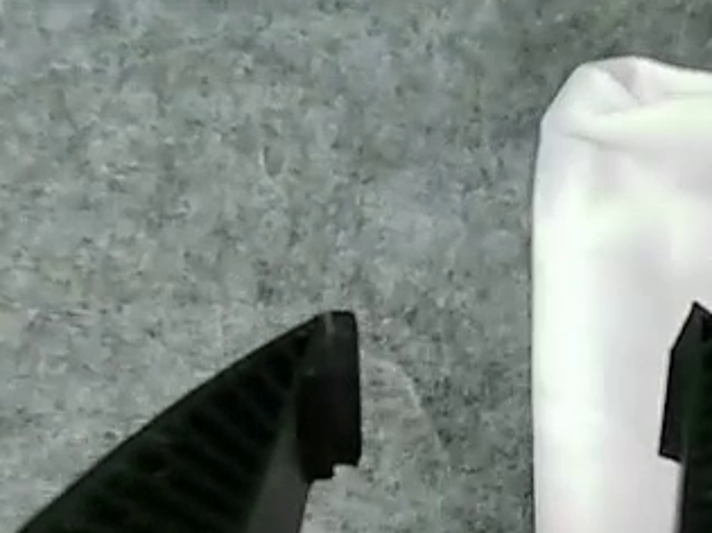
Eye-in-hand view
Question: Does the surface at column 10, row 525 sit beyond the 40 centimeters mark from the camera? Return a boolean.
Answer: False

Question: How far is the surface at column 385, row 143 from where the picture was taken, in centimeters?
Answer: 16.8 centimeters.

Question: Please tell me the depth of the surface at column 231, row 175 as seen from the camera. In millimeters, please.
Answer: 171 millimeters.

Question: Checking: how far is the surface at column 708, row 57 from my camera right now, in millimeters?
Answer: 163 millimeters.

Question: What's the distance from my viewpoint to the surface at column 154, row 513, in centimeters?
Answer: 9.6 centimeters.

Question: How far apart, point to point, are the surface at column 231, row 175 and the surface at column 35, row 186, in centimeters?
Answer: 3.3 centimeters.

